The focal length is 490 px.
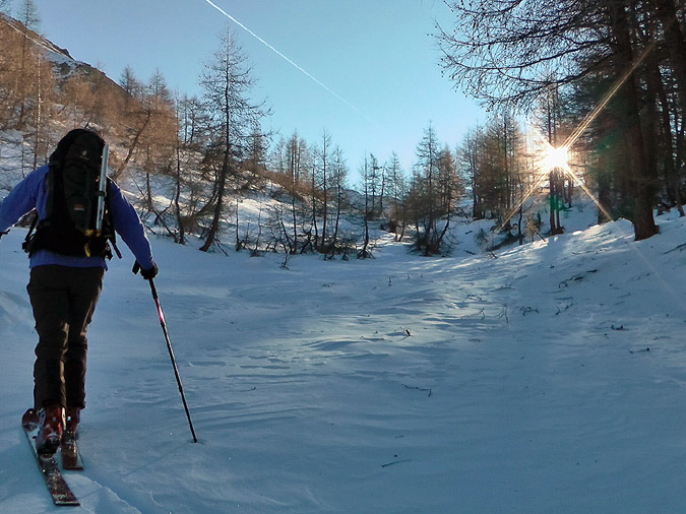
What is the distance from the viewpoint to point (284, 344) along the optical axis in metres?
6.58

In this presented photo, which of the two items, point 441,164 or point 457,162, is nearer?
point 441,164

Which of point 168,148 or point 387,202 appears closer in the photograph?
point 168,148

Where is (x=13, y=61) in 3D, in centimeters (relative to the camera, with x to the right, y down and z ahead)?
(-2063, -1226, 2994)

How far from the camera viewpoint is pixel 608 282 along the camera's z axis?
9682 millimetres

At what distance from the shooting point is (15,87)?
34.7 m

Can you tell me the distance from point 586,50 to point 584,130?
7.96 metres

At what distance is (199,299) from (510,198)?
38069 mm

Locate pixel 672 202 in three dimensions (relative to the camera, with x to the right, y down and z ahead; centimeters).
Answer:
(1119, -185, 1702)

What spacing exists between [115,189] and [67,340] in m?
1.07

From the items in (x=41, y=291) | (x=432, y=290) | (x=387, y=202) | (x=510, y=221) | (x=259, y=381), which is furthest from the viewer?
(x=387, y=202)

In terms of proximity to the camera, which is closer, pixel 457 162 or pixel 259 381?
pixel 259 381

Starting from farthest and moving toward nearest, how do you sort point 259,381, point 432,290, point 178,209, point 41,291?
1. point 178,209
2. point 432,290
3. point 259,381
4. point 41,291

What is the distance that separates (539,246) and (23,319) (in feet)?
58.1

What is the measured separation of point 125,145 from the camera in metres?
32.7

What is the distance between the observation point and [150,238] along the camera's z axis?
80.0 feet

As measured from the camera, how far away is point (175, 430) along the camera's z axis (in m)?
3.41

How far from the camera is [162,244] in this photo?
22.1 m

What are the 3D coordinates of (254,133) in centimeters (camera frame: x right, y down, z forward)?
(-472, -657, 2584)

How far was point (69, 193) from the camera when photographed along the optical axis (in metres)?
3.03

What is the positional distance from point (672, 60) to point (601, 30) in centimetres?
125

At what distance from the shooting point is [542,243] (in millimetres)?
21086

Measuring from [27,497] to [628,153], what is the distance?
14566 mm
